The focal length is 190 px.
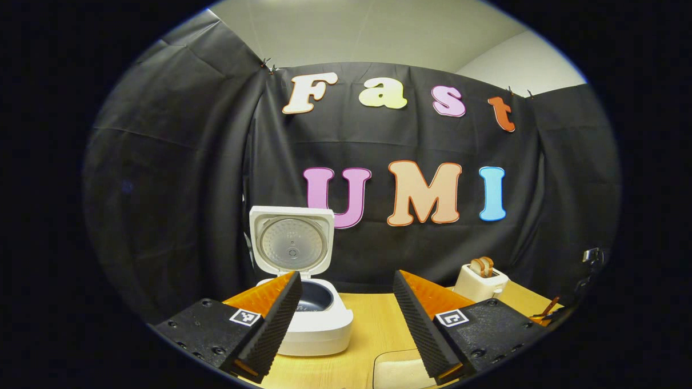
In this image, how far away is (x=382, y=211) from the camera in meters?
0.792

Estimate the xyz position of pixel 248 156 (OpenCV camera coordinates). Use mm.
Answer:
(-498, -220, 822)

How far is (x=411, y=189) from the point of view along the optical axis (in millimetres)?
768

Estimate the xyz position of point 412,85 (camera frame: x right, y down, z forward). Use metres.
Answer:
(0.360, -0.672, 0.782)

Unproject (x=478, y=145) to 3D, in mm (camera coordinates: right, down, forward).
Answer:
(668, -279, 720)

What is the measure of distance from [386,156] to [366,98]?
14.71 inches

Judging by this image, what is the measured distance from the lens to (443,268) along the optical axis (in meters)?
0.732

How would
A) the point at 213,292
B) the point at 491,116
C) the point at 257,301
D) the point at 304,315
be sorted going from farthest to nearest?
1. the point at 491,116
2. the point at 213,292
3. the point at 304,315
4. the point at 257,301

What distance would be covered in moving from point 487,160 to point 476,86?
0.568 metres

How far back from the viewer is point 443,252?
739 millimetres

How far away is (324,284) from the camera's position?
488 mm

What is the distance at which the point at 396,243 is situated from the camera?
0.781 meters

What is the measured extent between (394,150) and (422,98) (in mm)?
387

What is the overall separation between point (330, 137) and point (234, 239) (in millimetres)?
723

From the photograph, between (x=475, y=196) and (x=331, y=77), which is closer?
(x=475, y=196)

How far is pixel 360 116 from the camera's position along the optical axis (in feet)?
2.680

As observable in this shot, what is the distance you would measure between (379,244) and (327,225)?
0.380 m

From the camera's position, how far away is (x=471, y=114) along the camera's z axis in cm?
72.5

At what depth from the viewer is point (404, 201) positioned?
2.534ft

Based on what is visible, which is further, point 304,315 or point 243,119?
point 243,119

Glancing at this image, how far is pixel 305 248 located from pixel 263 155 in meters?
0.597

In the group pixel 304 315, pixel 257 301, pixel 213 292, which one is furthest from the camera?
pixel 213 292
